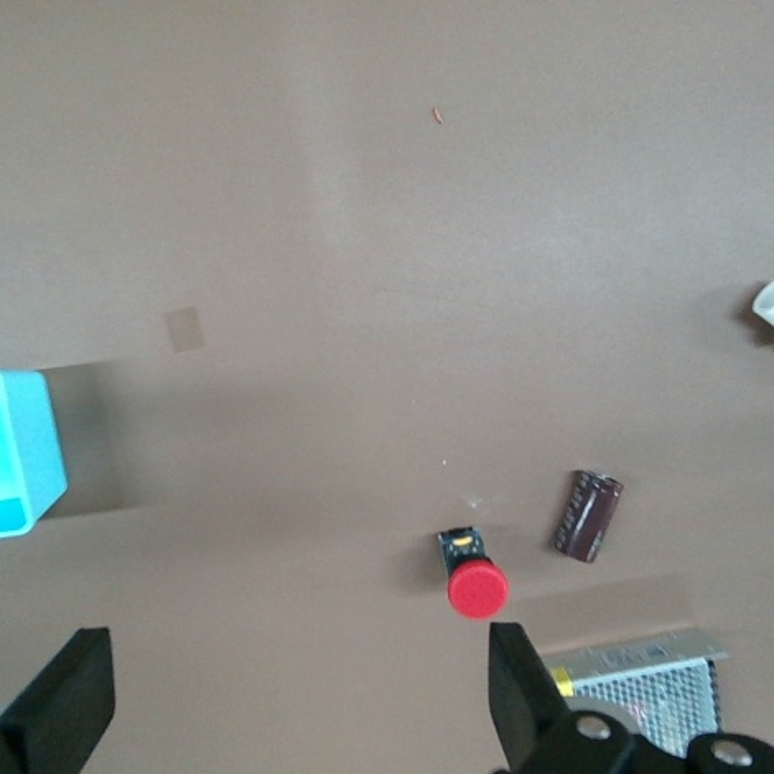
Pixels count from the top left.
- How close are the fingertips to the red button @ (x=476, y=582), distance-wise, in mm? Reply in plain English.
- The gap from the gripper tips to the red button @ (x=476, y=582) is around 265 mm.
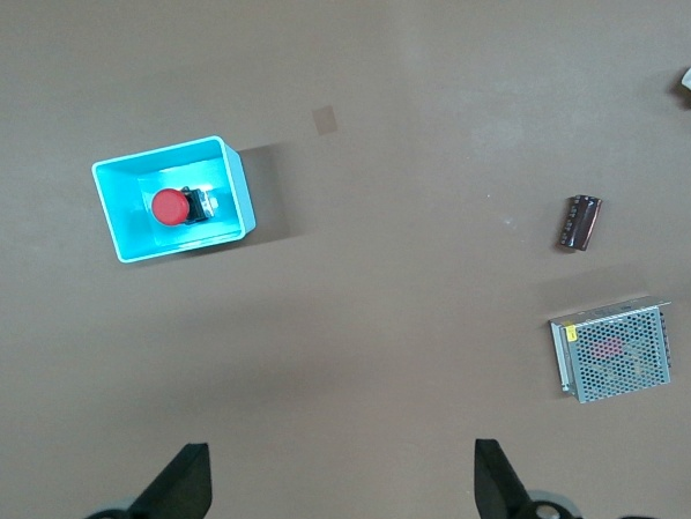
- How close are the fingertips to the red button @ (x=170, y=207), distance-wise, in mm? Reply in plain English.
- The gap from the gripper tips to the red button @ (x=170, y=207) is around 385 mm.
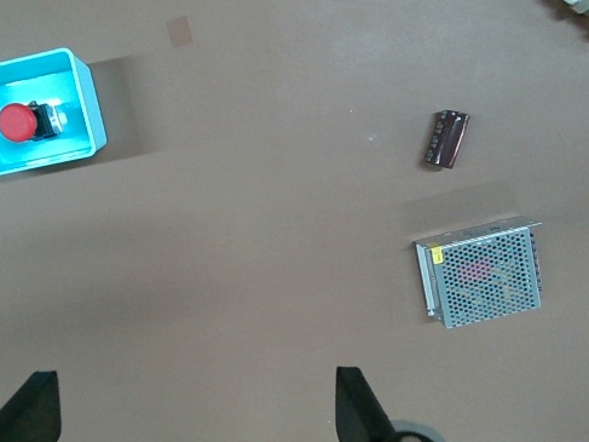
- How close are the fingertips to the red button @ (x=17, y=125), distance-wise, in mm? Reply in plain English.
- The gap from the gripper tips to the red button @ (x=17, y=125) is around 385 mm.
